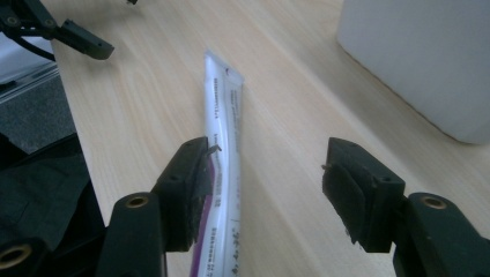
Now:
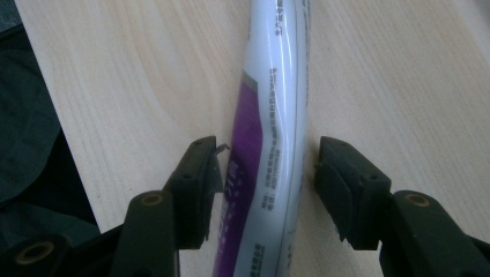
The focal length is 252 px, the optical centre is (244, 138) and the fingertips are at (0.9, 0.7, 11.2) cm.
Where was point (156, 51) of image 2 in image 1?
[156, 138]
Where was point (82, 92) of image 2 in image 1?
[109, 167]
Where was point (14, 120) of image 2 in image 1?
[40, 207]
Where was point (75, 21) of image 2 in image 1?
[108, 128]
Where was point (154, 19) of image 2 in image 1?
[155, 121]
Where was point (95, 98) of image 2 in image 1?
[117, 170]
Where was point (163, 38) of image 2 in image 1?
[160, 131]
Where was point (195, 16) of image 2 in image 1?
[179, 117]
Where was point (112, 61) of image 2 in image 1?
[129, 147]
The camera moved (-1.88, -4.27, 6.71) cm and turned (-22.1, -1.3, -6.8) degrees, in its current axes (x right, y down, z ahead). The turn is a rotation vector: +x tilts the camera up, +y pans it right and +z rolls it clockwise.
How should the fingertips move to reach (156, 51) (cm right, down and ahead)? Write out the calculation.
In image 1: (156, 138)
Lens distortion: small
Without the rotation = (156, 138) rotated by (22.1, 1.3, 6.8) degrees = (162, 25)
Disparity in y = 25 - 51 = -26 px
Pixels from centre = 25 - 138 = -113 px
Depth = (focal length * move down - pixels from centre * move ahead) / disparity = (252 * (-4.27) - (-113) * 6.71) / (-26) = (-1076.04 - (-758.23)) / (-26) = -317.81 / (-26) = 12.2 cm
Right of the camera = (x - centre x) * depth / focal length = (156 - 244) * 12.2 / 252 = -4.3 cm
Down from the camera = (y - centre y) * depth / focal length = (51 - 138) * 12.2 / 252 = -4.2 cm
Offset = (right, down, depth) - fingertips = (-4.3, -4.2, 12.2) - (0.9, 0.7, 11.2) = (-5.2, -4.9, 1.0) cm
Between the fingers? no
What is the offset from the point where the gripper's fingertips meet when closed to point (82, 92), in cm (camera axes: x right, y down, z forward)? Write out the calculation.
In image 1: (109, 167)
Lens distortion: small
Without the rotation = (109, 167) rotated by (22.1, 1.3, 6.8) degrees = (114, 52)
Disparity in y = 52 - 92 = -40 px
Pixels from centre = 52 - 138 = -86 px
Depth = (focal length * move down - pixels from centre * move ahead) / disparity = (252 * (-4.27) - (-86) * 6.71) / (-40) = (-1076.04 - (-577.06)) / (-40) = -498.98 / (-40) = 12.5 cm
Right of the camera = (x - centre x) * depth / focal length = (82 - 244) * 12.5 / 252 = -8.0 cm
Down from the camera = (y - centre y) * depth / focal length = (92 - 138) * 12.5 / 252 = -2.3 cm
Offset = (right, down, depth) - fingertips = (-8.0, -2.3, 12.5) - (0.9, 0.7, 11.2) = (-8.9, -3.0, 1.3) cm
Between the fingers? no
